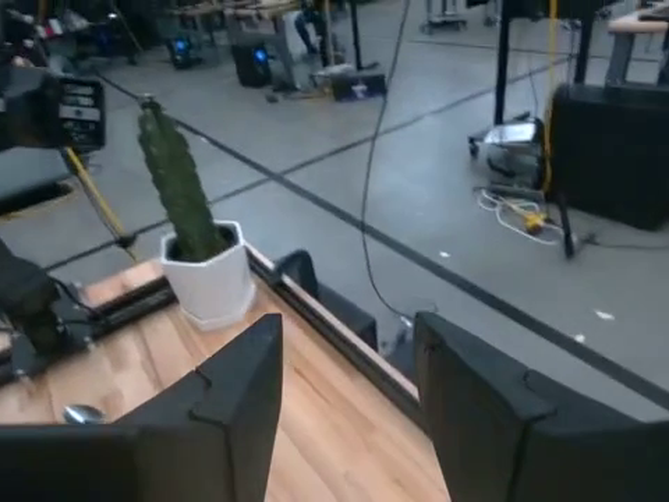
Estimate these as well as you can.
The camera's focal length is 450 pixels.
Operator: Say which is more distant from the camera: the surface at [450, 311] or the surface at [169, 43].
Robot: Probably the surface at [169, 43].
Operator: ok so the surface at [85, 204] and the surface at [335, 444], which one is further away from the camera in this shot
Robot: The surface at [85, 204] is deeper.
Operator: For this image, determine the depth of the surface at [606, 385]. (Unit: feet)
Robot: 5.1 feet or so.
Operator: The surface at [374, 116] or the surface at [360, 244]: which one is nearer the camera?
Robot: Going with the surface at [360, 244].
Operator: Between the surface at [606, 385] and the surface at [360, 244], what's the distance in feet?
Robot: I'd say 4.2 feet.
